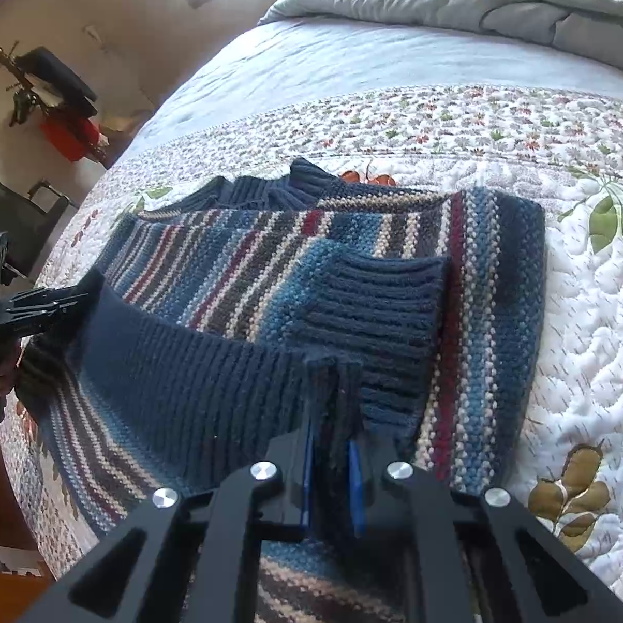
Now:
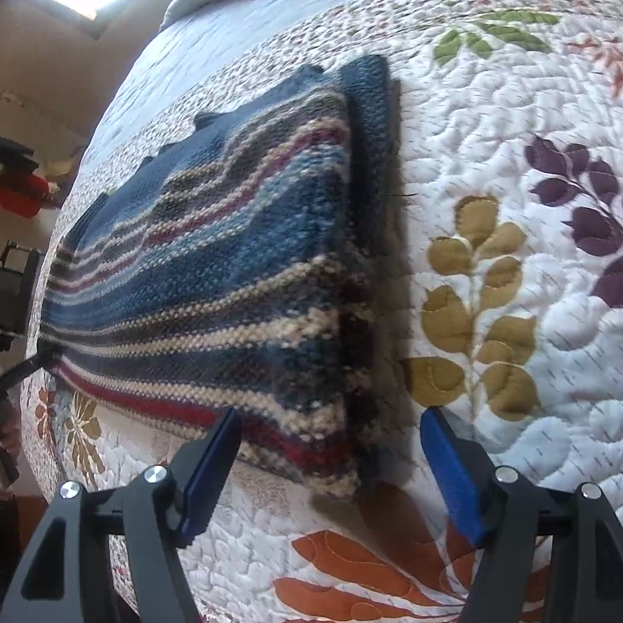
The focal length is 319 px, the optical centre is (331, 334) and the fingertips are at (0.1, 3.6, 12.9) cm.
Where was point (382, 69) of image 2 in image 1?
[541, 231]
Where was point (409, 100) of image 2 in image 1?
[558, 285]
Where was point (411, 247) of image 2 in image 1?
[518, 479]
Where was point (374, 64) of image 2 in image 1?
[535, 221]
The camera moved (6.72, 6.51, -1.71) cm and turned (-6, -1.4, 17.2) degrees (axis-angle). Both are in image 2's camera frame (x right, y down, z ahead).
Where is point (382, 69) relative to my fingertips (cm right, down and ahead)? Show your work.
Match in image 1: (541, 231)
Lens distortion: too large to triangulate
Depth by eye ≈ 15.2 cm
Right of the camera ≈ 3.3 cm
Down from the camera ≈ -17.3 cm
From the fingertips = (right, down, depth) − fingertips = (3.3, -17.3, 15.2) − (0.1, 3.6, 12.9) = (3.2, -20.9, 2.3) cm
Between the fingers? no
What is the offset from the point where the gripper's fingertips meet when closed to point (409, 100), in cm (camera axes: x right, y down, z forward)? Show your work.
Match in image 1: (558, 285)
Lens distortion: too large to triangulate
Depth by eye ≈ 15.2 cm
Right of the camera ≈ 4.7 cm
Down from the camera ≈ -14.3 cm
From the fingertips = (right, down, depth) − fingertips = (4.7, -14.3, 15.2) − (0.1, 3.6, 12.9) = (4.6, -17.9, 2.3) cm
Between the fingers? no
